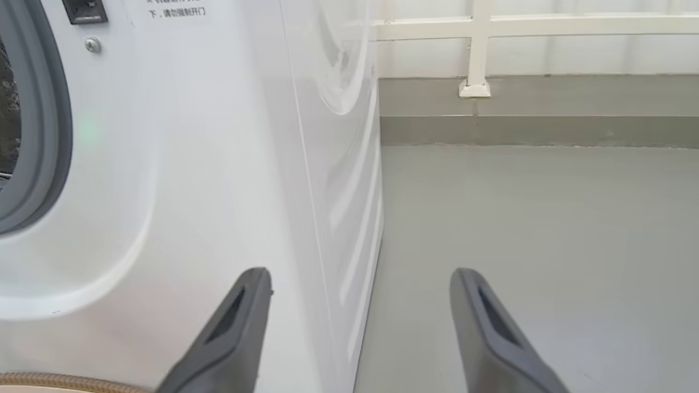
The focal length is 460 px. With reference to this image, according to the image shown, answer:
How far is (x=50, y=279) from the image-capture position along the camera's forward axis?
1.293 feet

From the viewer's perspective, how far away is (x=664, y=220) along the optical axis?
0.822m

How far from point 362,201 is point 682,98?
3.069 feet

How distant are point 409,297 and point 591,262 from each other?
0.314 meters

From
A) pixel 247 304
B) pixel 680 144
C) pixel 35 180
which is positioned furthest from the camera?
pixel 680 144

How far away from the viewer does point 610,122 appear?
3.382 feet

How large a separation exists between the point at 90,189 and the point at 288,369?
0.211 meters

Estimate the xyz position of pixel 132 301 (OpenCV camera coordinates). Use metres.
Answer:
(-0.178, 0.085, 0.361)

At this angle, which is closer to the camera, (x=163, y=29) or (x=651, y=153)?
(x=163, y=29)

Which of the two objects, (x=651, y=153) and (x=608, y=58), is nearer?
(x=651, y=153)

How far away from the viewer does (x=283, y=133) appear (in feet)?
0.929

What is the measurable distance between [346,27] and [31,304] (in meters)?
0.399

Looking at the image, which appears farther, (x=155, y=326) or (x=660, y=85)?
(x=660, y=85)

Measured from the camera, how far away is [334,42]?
416mm

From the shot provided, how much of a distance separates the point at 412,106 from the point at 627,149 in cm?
50.0

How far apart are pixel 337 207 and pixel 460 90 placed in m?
0.838

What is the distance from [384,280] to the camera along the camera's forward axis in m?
0.745

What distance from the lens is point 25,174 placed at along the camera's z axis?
32.9 cm

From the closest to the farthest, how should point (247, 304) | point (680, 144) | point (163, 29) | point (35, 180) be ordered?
point (247, 304)
point (163, 29)
point (35, 180)
point (680, 144)

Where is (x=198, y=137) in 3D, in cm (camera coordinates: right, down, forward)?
(-8.9, -3.4, 26.9)

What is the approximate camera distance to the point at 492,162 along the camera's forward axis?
41.56 inches

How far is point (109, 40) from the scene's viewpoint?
0.267 m

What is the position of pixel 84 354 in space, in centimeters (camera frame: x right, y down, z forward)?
(-25.6, 15.2, 42.0)
